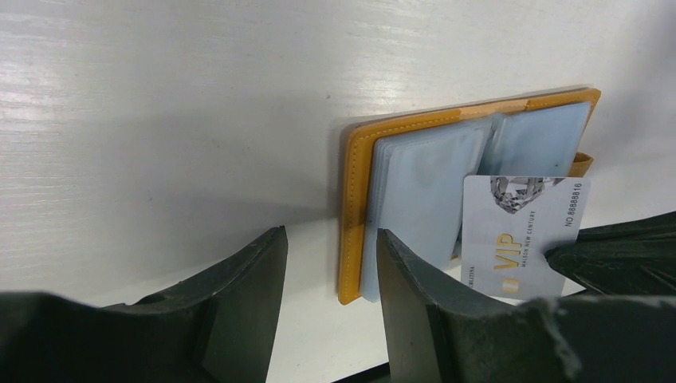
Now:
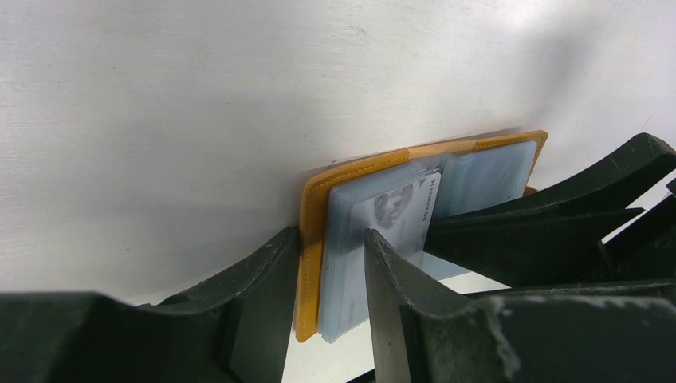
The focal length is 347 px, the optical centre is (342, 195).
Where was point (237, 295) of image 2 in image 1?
on the gripper
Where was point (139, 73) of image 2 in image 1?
[166, 16]
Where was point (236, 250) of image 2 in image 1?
[257, 213]
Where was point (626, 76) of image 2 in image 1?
out of view
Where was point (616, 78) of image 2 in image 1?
out of view
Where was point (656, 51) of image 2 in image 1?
out of view
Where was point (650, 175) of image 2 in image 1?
moved
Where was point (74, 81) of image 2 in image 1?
[104, 20]
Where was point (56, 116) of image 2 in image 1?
[87, 54]
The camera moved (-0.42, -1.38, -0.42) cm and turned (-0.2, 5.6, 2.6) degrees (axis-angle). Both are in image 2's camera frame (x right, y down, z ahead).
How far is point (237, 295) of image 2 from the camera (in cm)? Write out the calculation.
In image 1: it moves with the camera, so can't triangulate
Estimated depth ~ 7.5 cm
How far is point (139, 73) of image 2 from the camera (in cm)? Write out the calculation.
In image 1: (166, 16)
Lens distortion: small
Without the rotation = (166, 16) rotated by (0.2, -5.6, -2.6) degrees = (112, 13)
Disparity in y = 13 - 73 = -60 px
Pixels from centre = 13 - 195 = -182 px
Depth = (focal length * move down - pixels from centre * move ahead) / disparity = (347 * (-1.38) - (-182) * (-0.42)) / (-60) = (-478.86 - 76.44) / (-60) = -555.3 / (-60) = 9.3 cm
